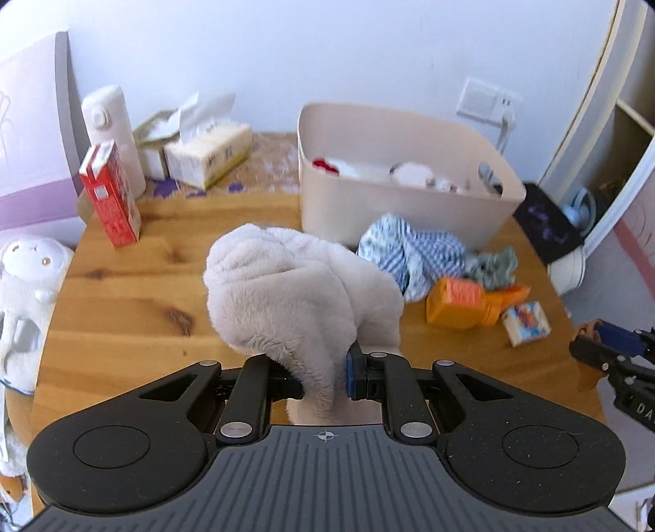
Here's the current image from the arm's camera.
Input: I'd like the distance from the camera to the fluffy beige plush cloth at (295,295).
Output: ~0.114 meters
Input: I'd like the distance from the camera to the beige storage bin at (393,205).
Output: ~0.309 meters
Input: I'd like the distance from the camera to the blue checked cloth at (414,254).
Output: ~0.295 meters
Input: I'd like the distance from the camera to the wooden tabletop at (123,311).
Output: ~0.291 meters
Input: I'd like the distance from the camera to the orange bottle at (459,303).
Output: ~0.292 meters
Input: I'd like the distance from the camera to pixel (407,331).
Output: ~0.324 meters
